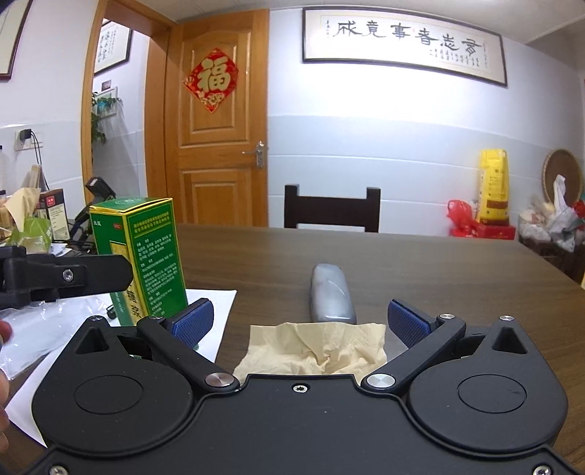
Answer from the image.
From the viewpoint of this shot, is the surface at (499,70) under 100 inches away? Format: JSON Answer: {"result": true}
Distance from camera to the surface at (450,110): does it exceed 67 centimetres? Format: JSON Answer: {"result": true}
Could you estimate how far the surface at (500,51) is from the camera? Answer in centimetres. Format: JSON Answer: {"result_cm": 129.1}
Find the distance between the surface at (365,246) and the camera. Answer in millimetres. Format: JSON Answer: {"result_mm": 540}
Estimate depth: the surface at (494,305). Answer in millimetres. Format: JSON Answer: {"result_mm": 307}
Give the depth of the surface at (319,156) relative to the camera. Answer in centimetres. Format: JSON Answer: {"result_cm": 181.5}
